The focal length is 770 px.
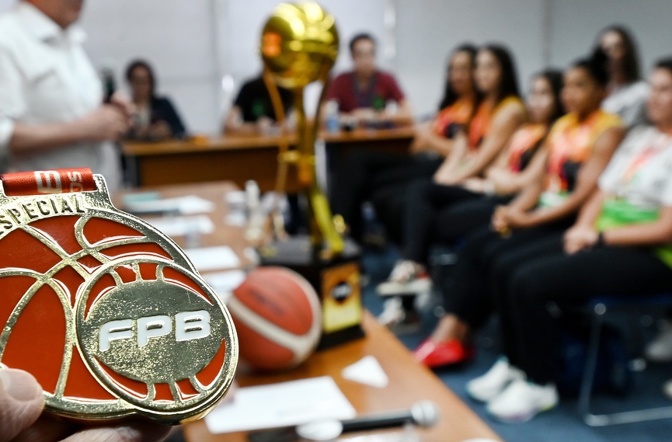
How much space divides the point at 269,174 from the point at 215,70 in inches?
89.9

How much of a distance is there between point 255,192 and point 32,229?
2655 millimetres

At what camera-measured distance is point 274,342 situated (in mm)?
1711

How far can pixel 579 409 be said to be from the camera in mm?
3019

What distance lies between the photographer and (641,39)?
776 cm

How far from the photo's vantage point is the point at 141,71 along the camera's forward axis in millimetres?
6077

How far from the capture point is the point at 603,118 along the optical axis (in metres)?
3.42

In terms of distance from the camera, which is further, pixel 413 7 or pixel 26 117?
pixel 413 7

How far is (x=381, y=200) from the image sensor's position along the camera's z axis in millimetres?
4924

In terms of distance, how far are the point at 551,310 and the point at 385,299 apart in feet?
4.05

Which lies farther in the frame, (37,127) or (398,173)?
(398,173)

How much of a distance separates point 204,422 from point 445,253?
338cm

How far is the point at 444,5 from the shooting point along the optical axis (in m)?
7.40

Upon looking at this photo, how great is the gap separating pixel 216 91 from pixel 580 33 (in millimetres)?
3658

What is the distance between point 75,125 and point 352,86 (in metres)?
3.77

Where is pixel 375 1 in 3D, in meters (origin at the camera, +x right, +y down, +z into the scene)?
(0.37, -2.08, 7.23)

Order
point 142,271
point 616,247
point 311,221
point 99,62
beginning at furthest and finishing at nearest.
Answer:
point 99,62, point 616,247, point 311,221, point 142,271

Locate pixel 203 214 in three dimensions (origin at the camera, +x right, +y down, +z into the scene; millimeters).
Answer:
(-577, -27, 3345)

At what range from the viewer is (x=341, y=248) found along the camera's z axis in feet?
6.59

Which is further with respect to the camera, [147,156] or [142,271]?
[147,156]

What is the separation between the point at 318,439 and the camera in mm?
1362

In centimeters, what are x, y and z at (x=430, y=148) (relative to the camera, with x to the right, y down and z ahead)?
(63, -48, 510)

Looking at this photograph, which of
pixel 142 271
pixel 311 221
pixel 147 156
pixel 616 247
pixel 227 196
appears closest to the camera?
pixel 142 271
